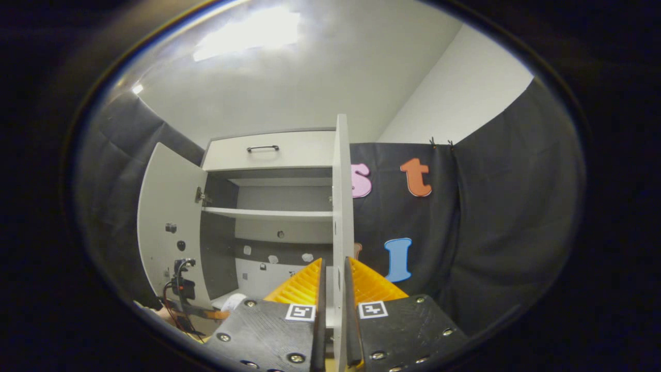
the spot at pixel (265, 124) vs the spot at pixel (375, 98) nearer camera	The spot at pixel (375, 98).
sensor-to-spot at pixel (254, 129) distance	7.1 feet.
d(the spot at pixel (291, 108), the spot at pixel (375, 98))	3.6 feet.
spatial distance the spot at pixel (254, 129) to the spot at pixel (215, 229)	7.0 feet.
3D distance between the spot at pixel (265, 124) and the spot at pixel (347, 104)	3.9 feet.
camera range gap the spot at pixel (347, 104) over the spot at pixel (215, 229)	4.4 feet.
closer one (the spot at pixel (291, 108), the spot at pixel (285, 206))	The spot at pixel (285, 206).
